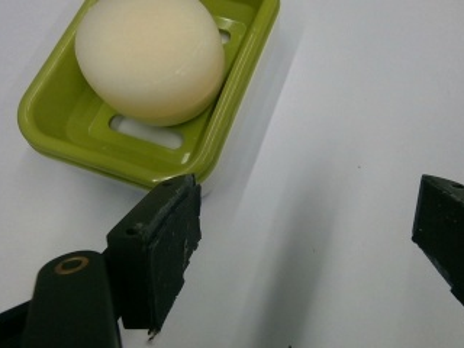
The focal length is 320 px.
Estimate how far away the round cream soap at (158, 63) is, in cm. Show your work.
Real span ≈ 6.5 cm
Endpoints: (77, 63), (224, 63)
Apparent span = 224 − 77 = 147 px
Depth = focal length × real span ÷ apparent span = 320 × 6.5 ÷ 147 = 14.1 cm
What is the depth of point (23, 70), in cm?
18.5
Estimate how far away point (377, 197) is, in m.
0.17
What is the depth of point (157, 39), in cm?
13.9
